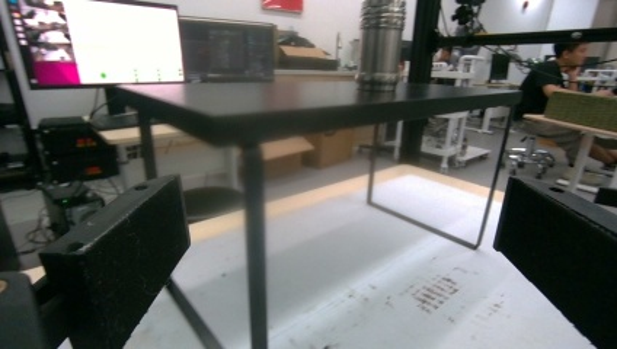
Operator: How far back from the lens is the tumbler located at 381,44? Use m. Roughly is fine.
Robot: 0.3
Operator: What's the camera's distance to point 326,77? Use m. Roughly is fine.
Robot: 3.1
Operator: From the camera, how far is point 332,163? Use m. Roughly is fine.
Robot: 2.9
